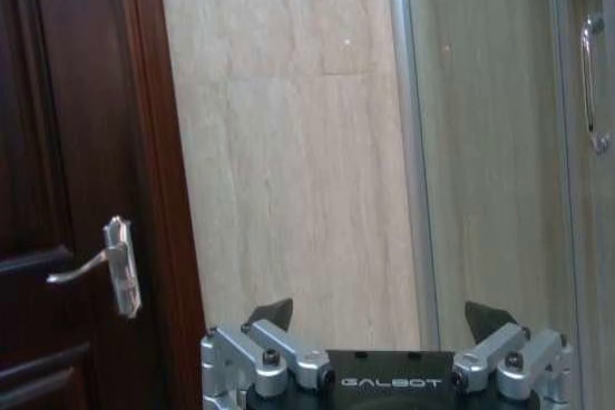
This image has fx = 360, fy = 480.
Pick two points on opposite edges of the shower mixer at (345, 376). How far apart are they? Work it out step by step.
Actual size ≈ 15.2 cm
Edges: (203, 376), (570, 376)
Apparent size = 570 - 203 = 367 px
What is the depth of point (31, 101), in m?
0.646
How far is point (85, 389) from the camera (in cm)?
68.3
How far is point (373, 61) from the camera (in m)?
0.876
